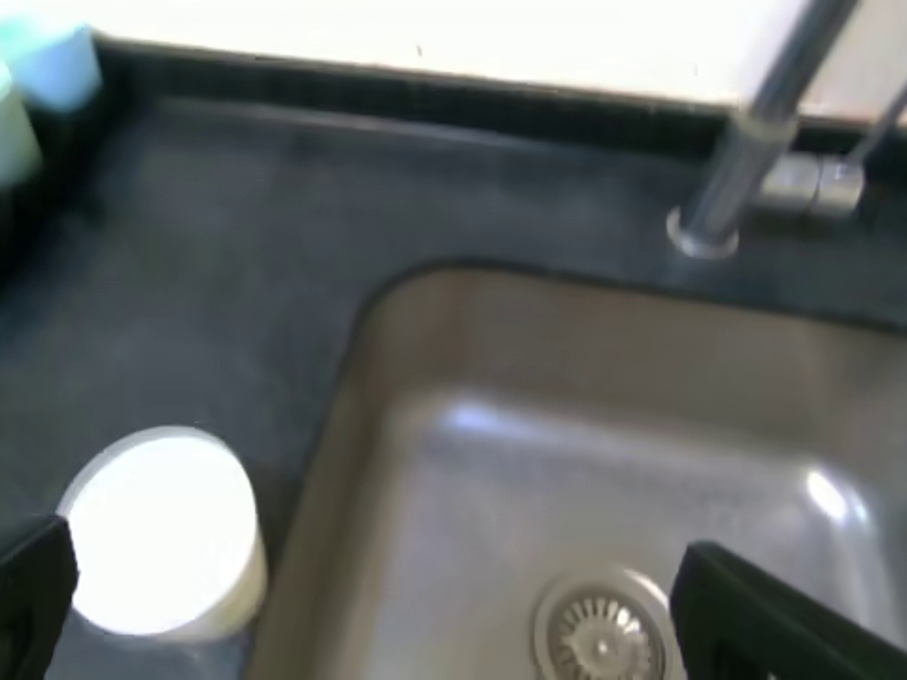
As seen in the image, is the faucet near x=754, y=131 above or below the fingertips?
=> above
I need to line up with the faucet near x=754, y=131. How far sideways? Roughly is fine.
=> right 21 centimetres
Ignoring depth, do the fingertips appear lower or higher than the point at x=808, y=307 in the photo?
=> lower
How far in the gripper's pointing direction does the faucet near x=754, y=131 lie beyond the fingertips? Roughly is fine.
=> 30 centimetres
